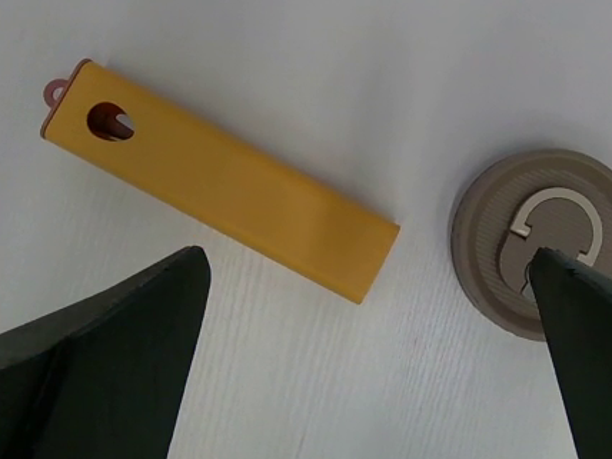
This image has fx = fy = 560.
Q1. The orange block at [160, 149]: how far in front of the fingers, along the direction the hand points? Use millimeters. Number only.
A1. 132

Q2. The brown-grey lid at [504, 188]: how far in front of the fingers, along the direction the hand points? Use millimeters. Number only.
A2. 135

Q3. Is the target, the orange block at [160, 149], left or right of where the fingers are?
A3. left

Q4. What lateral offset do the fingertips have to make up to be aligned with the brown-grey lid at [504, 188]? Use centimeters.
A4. right 7.4

